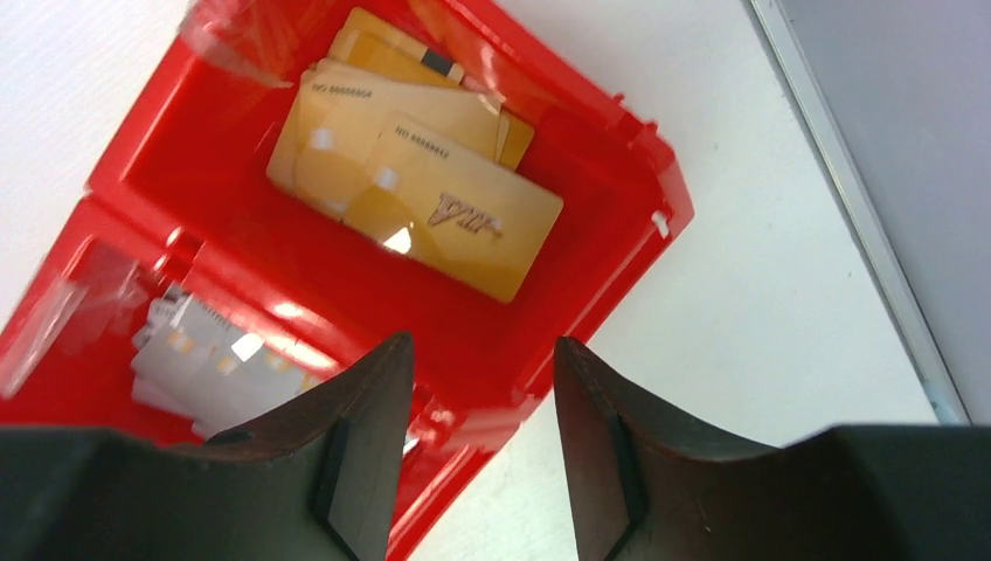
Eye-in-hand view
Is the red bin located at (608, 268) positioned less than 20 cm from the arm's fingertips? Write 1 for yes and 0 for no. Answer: 1
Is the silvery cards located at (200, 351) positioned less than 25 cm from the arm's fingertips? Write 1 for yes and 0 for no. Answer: 1
